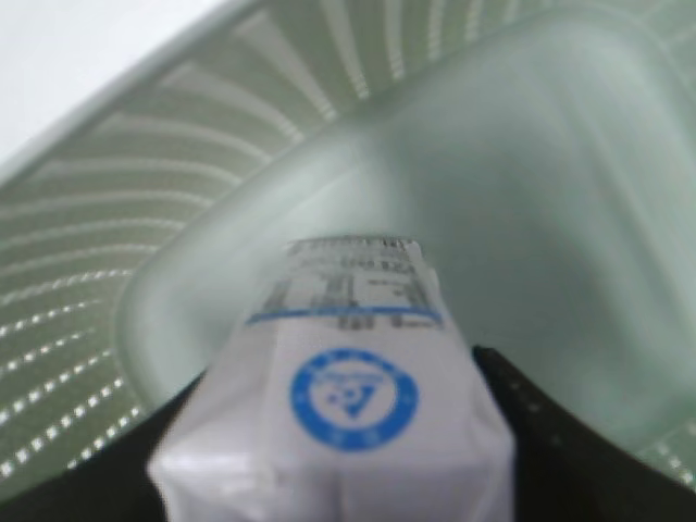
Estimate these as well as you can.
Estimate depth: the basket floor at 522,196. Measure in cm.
15.5 cm.
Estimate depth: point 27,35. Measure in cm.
15.3 cm.
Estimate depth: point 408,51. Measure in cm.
13.2 cm.
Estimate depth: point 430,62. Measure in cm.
14.2 cm.
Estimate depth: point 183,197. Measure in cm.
13.1 cm.
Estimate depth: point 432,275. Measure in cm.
15.8 cm.
